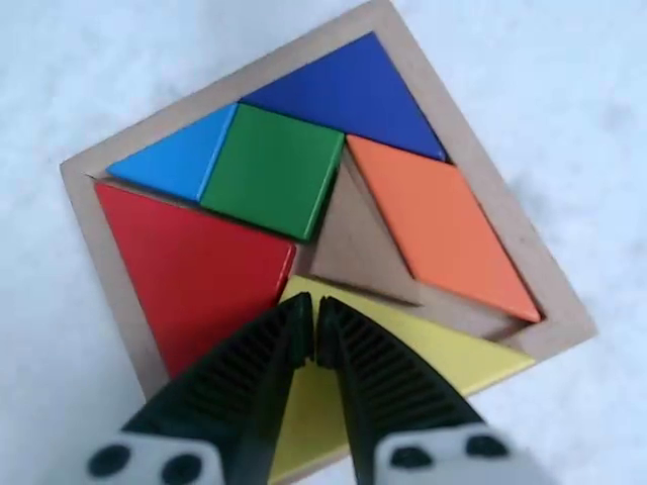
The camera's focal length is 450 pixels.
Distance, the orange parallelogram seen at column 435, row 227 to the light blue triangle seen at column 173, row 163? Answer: 8.6 centimetres
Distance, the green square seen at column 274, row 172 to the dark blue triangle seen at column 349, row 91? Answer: 3.5 centimetres
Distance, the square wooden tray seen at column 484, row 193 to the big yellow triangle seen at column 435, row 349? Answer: 5.0 centimetres
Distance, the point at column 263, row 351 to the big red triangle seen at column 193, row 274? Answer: 4.7 centimetres
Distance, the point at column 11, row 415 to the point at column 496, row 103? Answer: 18.6 centimetres
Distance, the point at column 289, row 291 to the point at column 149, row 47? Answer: 10.0 centimetres
